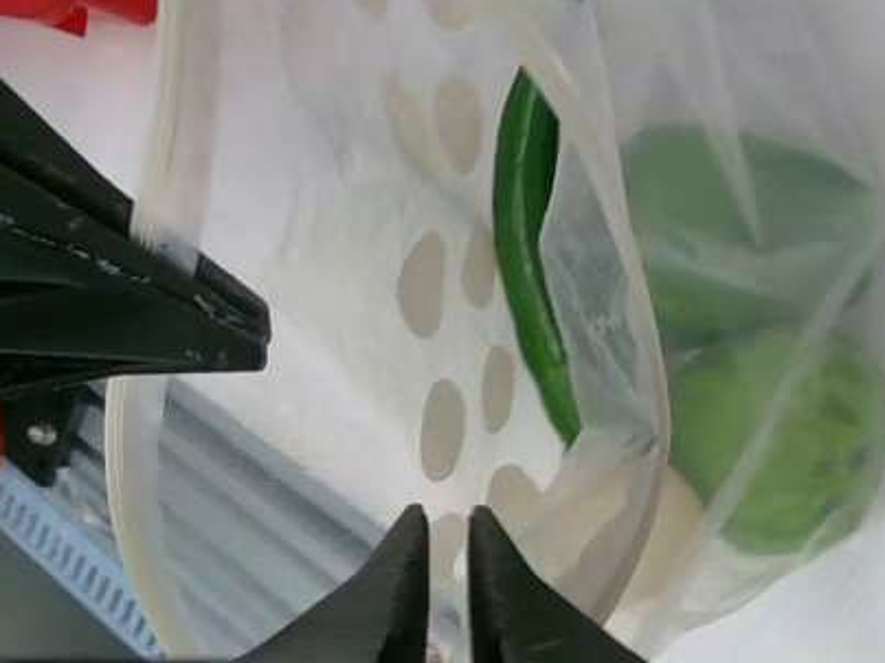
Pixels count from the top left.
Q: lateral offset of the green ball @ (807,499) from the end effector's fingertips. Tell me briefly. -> Approximately 13.0 centimeters to the right.
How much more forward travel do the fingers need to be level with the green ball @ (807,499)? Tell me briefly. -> 9.6 centimeters in the pointing direction.
